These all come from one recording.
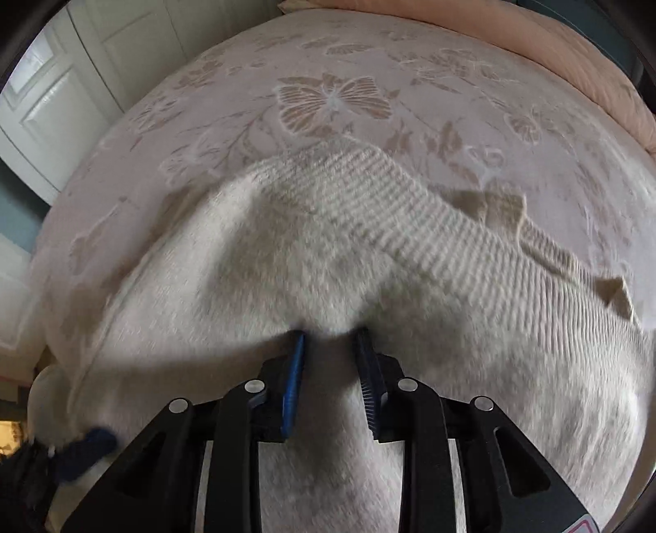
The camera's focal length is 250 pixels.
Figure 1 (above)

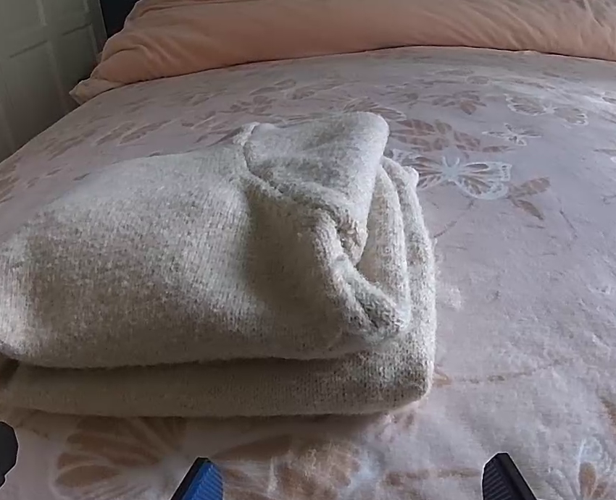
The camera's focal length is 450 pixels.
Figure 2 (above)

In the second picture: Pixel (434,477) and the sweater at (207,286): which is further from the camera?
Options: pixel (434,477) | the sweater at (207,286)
the sweater at (207,286)
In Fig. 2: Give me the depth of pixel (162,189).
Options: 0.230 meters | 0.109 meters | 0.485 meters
0.230 meters
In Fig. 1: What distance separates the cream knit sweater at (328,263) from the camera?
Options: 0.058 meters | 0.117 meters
0.117 meters
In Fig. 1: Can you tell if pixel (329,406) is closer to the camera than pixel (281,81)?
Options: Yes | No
Yes
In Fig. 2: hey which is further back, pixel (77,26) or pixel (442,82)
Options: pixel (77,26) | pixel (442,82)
pixel (77,26)
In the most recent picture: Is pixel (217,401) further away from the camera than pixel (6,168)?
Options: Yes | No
No
